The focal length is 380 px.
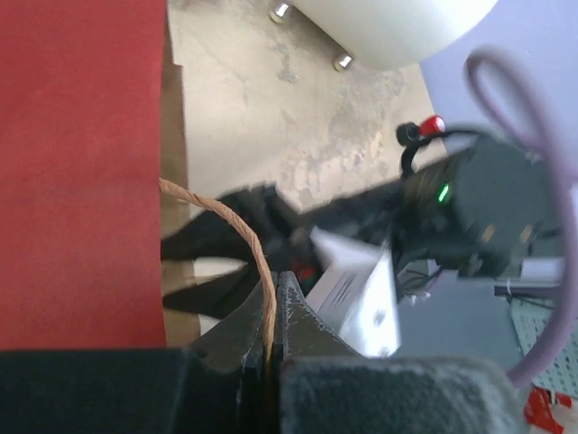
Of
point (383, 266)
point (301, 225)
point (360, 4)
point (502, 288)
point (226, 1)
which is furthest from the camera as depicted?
point (502, 288)

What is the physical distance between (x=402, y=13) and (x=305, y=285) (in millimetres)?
367

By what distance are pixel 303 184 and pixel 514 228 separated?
1.166 feet

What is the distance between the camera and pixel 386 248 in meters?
0.241

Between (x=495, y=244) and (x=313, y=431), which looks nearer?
(x=313, y=431)

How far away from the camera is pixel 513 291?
2.708 ft

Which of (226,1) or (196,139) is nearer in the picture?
(196,139)

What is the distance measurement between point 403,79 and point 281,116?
1.050ft

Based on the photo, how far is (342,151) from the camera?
1.890 feet

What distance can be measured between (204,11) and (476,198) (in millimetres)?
406

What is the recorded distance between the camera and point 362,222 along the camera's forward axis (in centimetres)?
23.7

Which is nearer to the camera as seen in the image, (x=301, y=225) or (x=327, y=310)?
(x=327, y=310)

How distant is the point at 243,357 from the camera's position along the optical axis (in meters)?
0.071

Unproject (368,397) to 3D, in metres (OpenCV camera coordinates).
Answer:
(0.006, 0.014, 0.030)

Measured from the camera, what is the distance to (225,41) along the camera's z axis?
46.2 centimetres

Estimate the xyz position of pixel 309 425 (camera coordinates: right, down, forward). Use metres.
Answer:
(0.002, 0.016, 0.029)

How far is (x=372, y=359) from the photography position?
3.3 cm

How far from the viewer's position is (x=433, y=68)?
766 mm

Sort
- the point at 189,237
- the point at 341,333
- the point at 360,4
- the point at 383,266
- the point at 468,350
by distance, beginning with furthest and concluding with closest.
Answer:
the point at 468,350
the point at 360,4
the point at 189,237
the point at 383,266
the point at 341,333

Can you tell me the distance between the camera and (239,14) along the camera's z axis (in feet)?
1.574

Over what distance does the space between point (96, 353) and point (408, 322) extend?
65.6 centimetres

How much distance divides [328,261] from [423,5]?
359mm

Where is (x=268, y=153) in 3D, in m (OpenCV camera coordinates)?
(-0.026, -0.081, 0.489)
